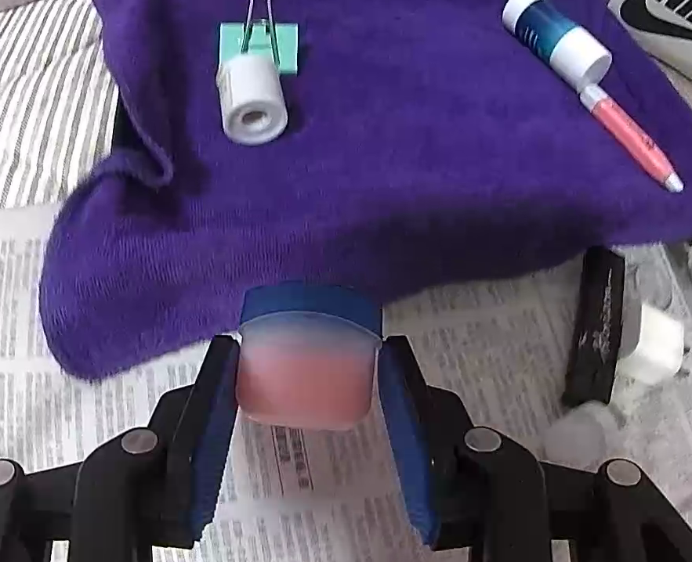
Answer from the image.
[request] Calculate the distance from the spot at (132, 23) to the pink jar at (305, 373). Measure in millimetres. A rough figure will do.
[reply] 196
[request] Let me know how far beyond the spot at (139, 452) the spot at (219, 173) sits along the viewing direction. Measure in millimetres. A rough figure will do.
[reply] 125
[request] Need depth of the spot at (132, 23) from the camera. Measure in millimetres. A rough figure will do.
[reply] 197
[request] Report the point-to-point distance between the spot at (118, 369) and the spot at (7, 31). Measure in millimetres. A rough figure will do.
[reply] 258
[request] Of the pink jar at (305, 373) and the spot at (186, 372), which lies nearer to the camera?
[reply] pink jar at (305, 373)
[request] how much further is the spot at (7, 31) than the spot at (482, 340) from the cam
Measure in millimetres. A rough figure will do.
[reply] 43
